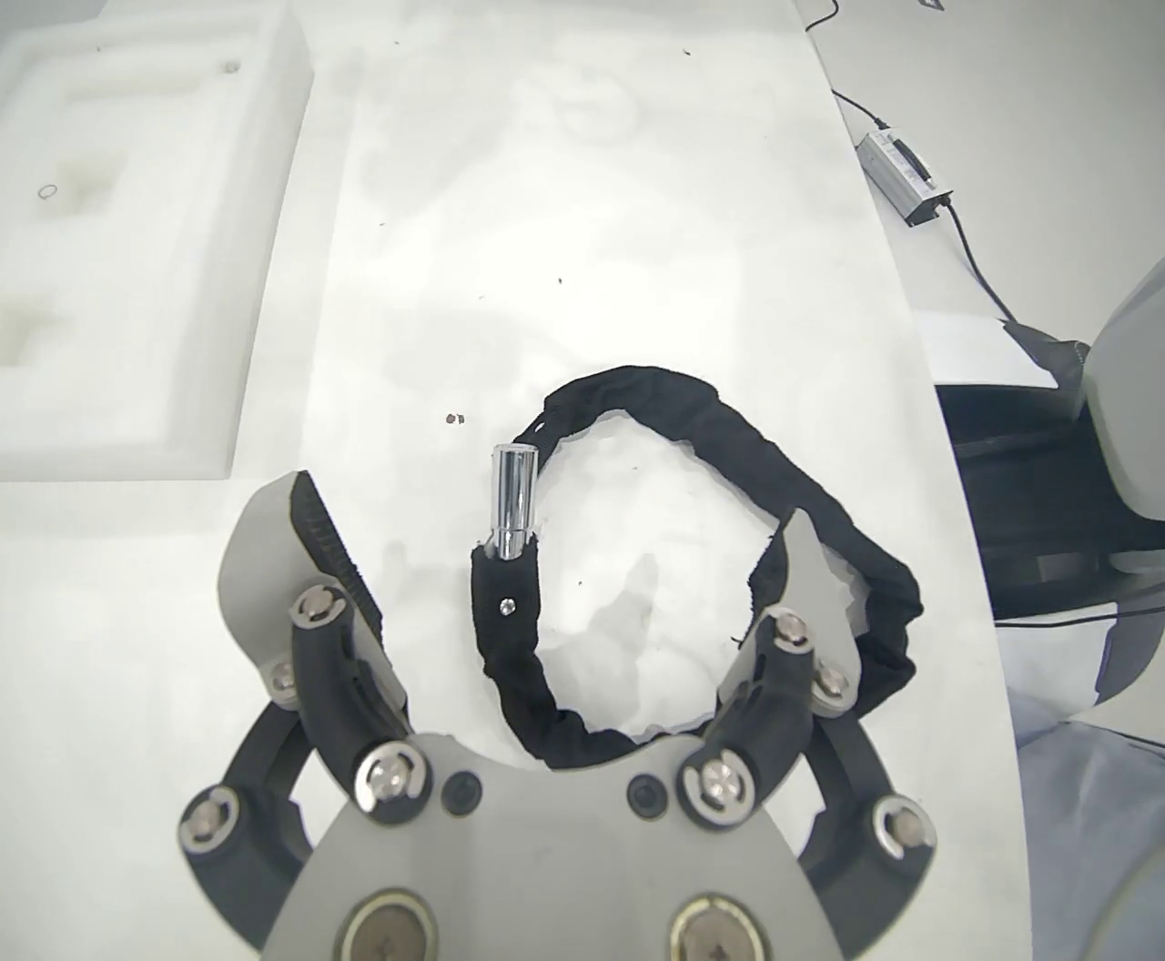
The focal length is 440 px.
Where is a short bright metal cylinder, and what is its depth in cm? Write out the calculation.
Pixel: (512, 497)
Edge pixels: (512, 559), (516, 442)
Size in the image = √((516 - 512)² + (559 - 442)²) = 117 px
Real size ≈ 4.9 cm
Distance from the camera = focal length · real size / size in the image = 440 · 4.9 / 117 = 18.4 cm
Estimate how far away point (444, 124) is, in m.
0.277
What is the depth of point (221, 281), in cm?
20.7
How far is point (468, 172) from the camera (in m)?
0.268
